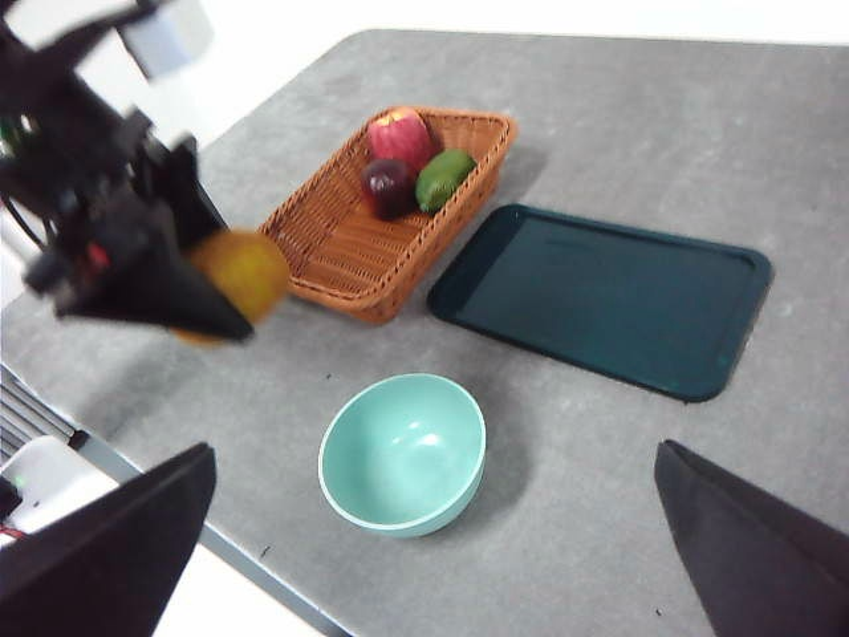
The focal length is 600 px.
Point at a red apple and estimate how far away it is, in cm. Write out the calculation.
Location: (399, 136)
Endpoints: (373, 157), (428, 130)
Size in the image = sqrt((428 - 373)^2 + (157 - 130)^2) = 61 px
Physical size: about 6.8 cm
Depth = focal length * physical size / size in the image = 600 * 6.8 / 61 = 66.9 cm
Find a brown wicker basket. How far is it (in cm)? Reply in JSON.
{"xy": [358, 264], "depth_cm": 62.4}
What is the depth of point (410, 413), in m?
0.462
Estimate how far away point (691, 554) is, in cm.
10.8
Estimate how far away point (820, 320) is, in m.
0.460
